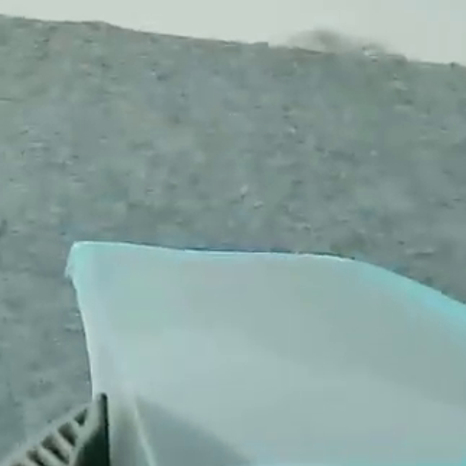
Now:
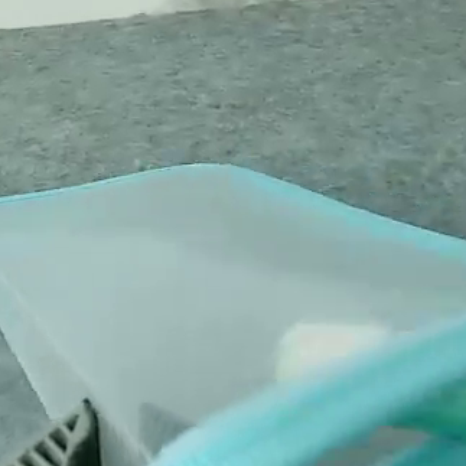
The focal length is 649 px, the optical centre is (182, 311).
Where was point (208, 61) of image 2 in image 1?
[319, 104]
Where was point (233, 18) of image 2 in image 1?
[348, 66]
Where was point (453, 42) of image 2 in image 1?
out of view
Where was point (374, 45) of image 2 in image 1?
out of view
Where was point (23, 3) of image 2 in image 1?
[156, 11]
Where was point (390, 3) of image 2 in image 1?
out of view
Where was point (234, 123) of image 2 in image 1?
[335, 170]
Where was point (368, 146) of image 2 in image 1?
[457, 220]
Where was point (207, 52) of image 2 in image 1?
[318, 95]
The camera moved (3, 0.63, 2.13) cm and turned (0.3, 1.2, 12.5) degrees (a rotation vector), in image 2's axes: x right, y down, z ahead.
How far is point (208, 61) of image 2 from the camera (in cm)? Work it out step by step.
Match in image 1: (319, 104)
Lens distortion: small
Without the rotation = (319, 104) rotated by (-0.3, -1.2, -12.5) degrees = (257, 85)
Shift in x = 257 - 208 = 49 px
Pixels from centre = 257 - 182 = 75 px
Depth = (focal length * move right - pixels from centre * move ahead) / shift = (649 * 3 - 75 * 2.13) / 49 = (1947 - 159.75) / 49 = 1787.25 / 49 = 36.5 cm
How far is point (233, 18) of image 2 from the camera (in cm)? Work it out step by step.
Match in image 1: (348, 66)
Lens distortion: small
Without the rotation = (348, 66) rotated by (-0.3, -1.2, -12.5) degrees = (277, 42)
Shift in x = 277 - 233 = 44 px
Pixels from centre = 277 - 182 = 95 px
Depth = (focal length * move right - pixels from centre * move ahead) / shift = (649 * 3 - 95 * 2.13) / 44 = (1947 - 202.35) / 44 = 1744.65 / 44 = 39.7 cm
